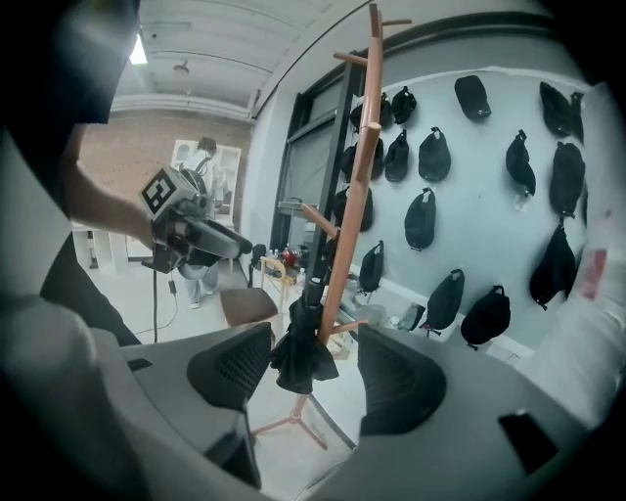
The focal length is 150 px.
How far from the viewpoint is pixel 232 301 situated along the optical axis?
0.912 meters

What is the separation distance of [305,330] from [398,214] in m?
0.694

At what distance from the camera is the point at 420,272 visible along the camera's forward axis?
0.605 m

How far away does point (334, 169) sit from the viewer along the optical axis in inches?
35.95

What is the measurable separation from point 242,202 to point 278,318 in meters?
2.019

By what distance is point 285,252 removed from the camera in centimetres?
163.7

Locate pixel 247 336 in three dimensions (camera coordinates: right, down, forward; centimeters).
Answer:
(-3.7, 4.7, 7.2)

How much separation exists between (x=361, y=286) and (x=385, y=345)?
79.7cm

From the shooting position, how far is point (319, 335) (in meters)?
0.311

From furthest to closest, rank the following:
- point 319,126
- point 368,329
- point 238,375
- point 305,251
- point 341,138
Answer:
point 305,251 → point 319,126 → point 341,138 → point 368,329 → point 238,375

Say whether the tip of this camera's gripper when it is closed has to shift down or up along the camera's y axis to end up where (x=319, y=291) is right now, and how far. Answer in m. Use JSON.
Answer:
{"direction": "down", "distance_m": 0.028}

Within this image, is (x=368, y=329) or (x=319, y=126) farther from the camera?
(x=319, y=126)

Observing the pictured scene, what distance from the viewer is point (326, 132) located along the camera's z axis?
1.038 meters

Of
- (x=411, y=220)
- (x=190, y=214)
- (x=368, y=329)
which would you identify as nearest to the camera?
(x=368, y=329)

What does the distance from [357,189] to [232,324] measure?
0.897 m

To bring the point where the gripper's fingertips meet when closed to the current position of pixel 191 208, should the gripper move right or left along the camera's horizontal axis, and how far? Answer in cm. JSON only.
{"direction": "left", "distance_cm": 18.9}

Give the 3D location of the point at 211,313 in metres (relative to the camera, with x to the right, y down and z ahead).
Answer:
(-1.044, 0.631, 1.266)

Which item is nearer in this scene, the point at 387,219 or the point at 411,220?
the point at 411,220

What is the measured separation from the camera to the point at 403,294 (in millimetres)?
667

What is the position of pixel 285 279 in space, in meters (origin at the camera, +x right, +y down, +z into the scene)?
(-0.183, 0.174, 0.906)

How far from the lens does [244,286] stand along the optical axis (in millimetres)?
1825

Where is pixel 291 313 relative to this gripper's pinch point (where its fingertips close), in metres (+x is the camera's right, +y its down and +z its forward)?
(-0.045, 0.089, 0.216)

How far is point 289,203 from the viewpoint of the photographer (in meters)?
1.482

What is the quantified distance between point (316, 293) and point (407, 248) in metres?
0.586

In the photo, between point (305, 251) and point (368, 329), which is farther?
point (305, 251)

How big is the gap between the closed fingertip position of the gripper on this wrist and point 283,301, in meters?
0.921

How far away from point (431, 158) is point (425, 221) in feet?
0.938
